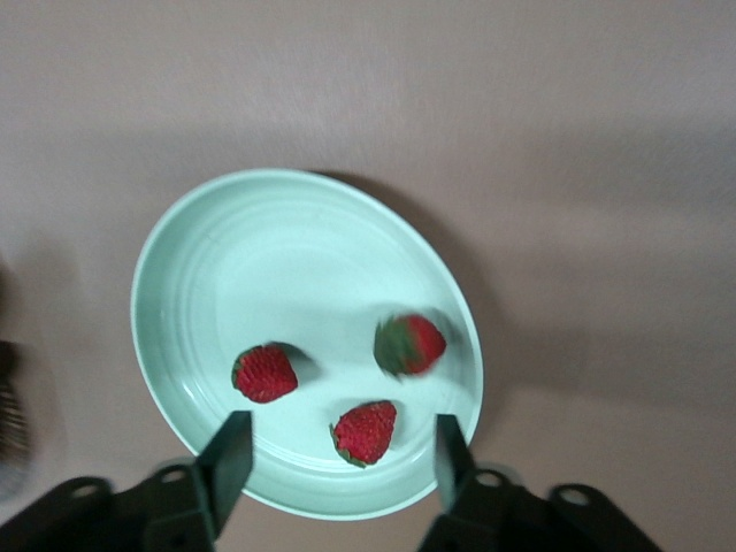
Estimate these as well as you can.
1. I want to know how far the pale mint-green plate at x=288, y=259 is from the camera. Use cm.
About 24 centimeters.
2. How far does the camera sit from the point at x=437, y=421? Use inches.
Roughly 6 inches.
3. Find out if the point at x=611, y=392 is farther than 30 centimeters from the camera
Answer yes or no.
No.
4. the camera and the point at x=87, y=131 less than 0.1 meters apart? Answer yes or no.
No.
